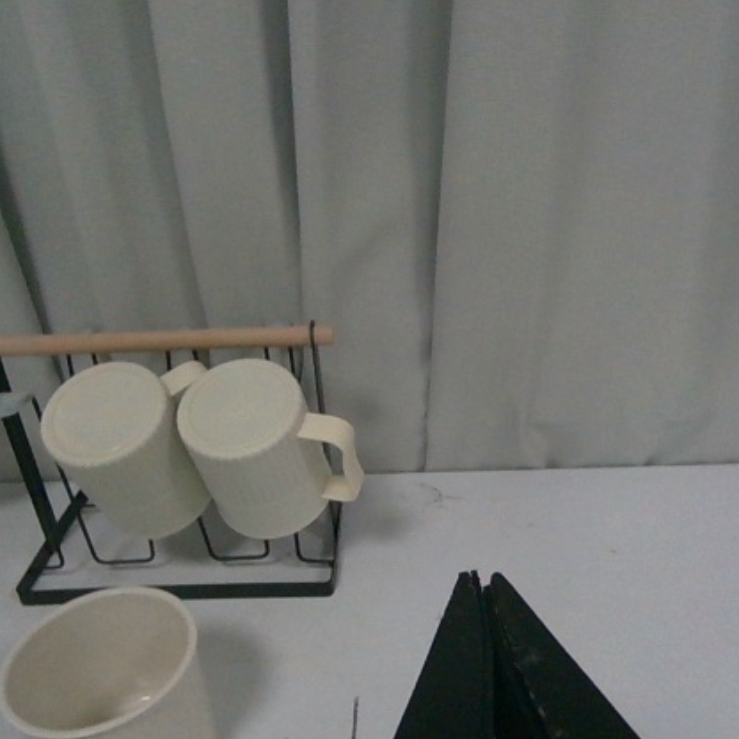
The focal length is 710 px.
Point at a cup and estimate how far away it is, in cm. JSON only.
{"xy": [249, 432], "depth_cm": 40.1}
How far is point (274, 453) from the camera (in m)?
0.402
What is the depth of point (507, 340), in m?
0.528
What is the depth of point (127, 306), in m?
0.512
